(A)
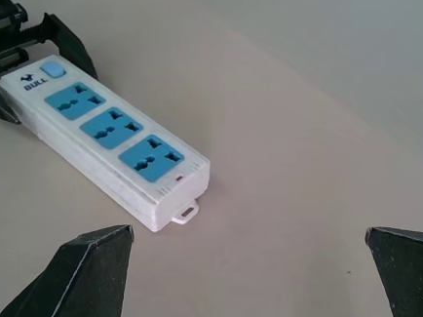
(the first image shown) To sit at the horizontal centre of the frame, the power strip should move right.
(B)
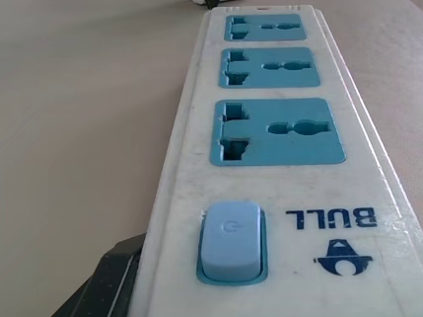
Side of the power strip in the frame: right.
